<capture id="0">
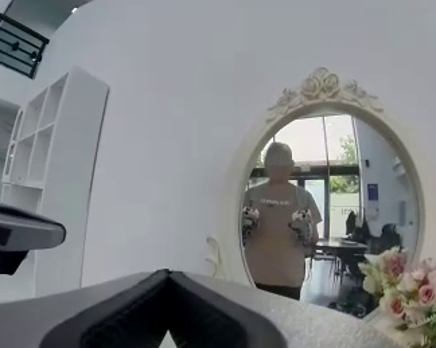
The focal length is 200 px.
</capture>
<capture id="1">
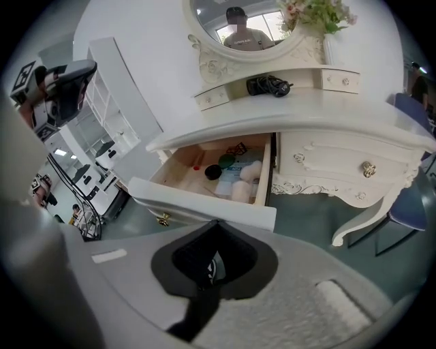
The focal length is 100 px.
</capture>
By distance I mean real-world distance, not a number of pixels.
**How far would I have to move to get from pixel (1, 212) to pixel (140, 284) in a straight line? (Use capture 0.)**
7.9 inches.

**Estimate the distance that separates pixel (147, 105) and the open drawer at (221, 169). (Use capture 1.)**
39.7 inches.

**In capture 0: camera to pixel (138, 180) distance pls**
29.3 inches.

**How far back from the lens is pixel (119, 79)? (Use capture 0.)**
37.5 inches.

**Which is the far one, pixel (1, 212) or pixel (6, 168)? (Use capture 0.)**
Pixel (6, 168).

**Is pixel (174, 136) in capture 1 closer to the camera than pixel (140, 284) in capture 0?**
No.

